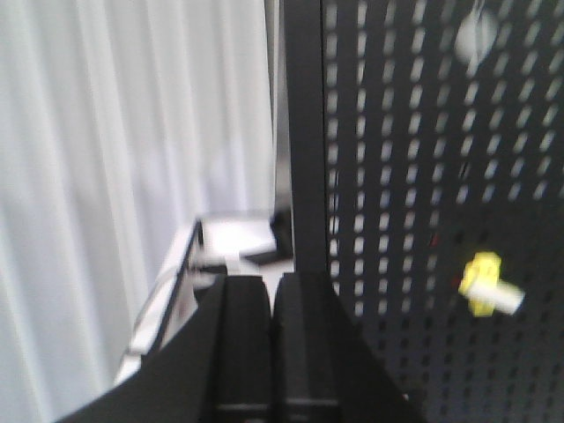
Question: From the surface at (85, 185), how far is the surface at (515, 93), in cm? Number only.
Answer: 95.0

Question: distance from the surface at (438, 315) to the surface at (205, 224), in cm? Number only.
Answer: 51.2

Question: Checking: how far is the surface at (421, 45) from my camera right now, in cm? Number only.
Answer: 24.8

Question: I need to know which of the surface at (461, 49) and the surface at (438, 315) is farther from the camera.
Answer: surface at (438, 315)

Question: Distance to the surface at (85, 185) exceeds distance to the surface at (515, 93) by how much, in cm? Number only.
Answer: 75.6

